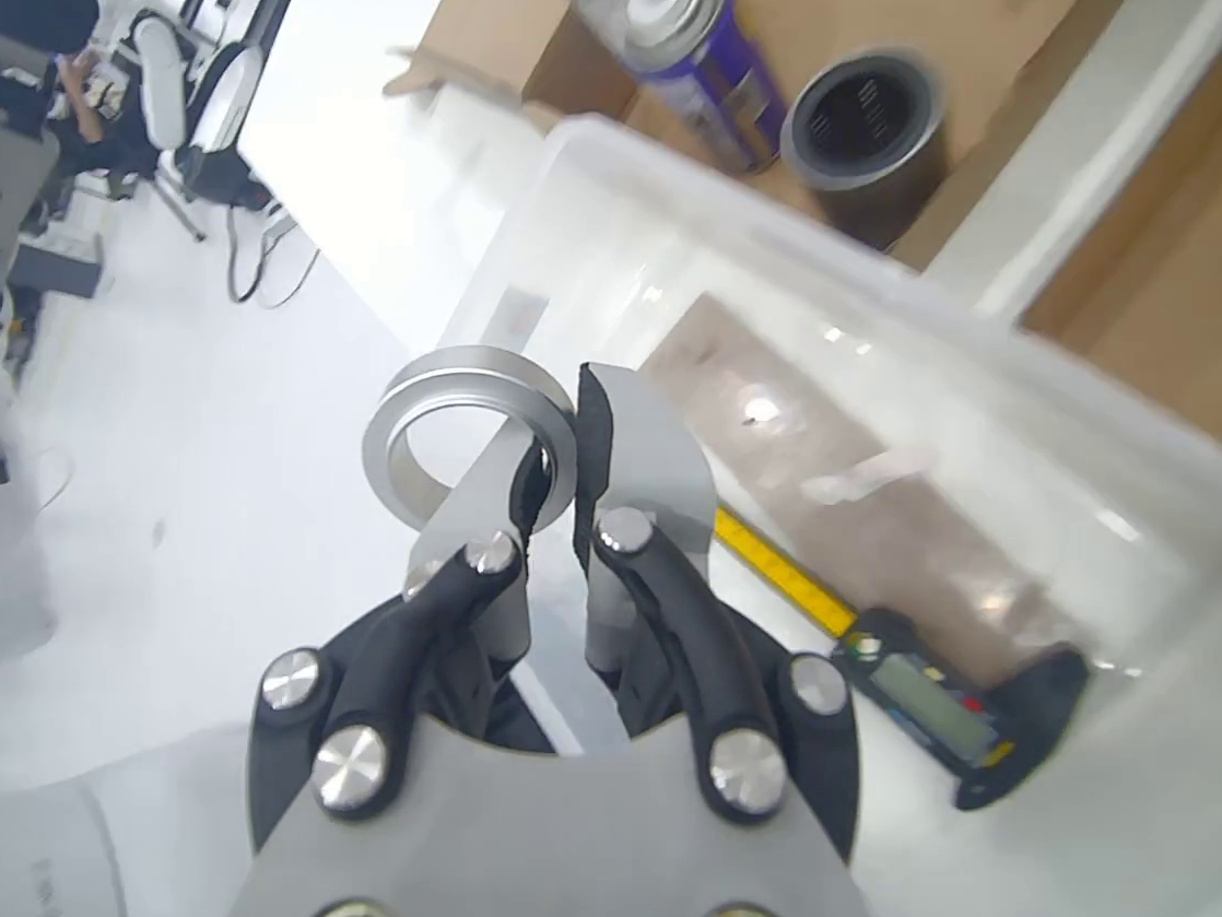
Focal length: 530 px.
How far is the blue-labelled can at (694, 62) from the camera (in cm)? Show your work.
Physical span ≈ 4.1 cm
Opposite edges: (647, 85), (747, 37)
Span in pixels = √((747 - 647)² + (85 - 37)²) = 111 px
Depth = focal length · physical span / span in pixels = 530 · 4.1 / 111 = 19.6 cm
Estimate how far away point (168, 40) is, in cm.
206.6
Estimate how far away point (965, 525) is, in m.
0.198
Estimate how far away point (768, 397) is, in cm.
25.1
